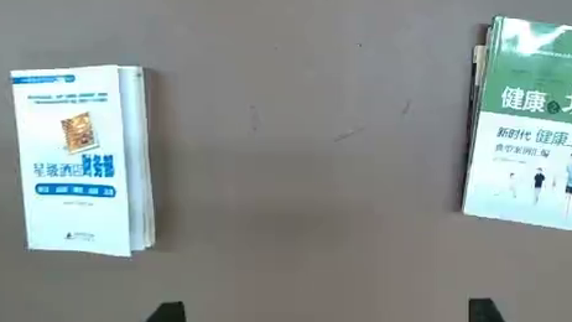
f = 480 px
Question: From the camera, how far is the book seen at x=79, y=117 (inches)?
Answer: ~23.6 in

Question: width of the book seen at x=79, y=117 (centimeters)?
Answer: ~16.0 cm

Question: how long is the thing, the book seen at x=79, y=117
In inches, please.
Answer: ~9.3 in

